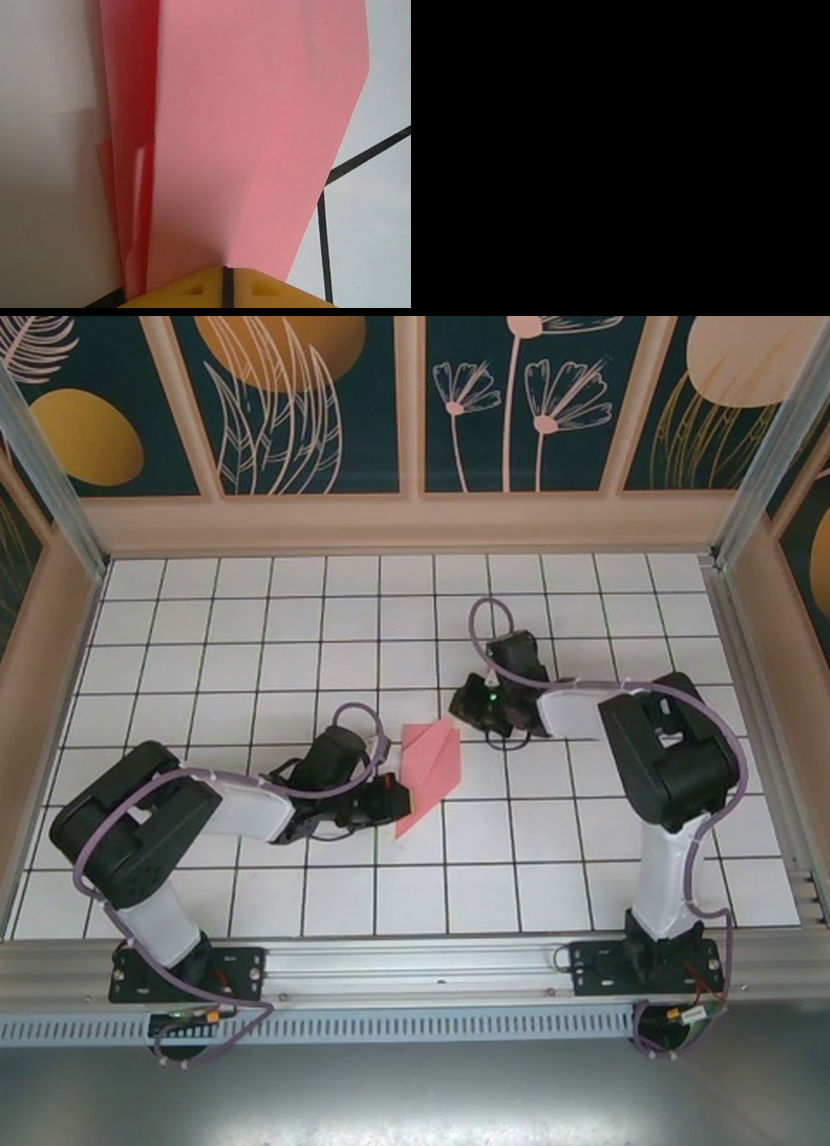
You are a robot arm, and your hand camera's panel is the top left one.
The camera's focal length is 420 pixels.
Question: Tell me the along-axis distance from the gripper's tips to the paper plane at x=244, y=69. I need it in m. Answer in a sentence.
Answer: Counting only the direction the gripper points, the paper plane at x=244, y=69 is ahead of the jaw tips by 0.019 metres.

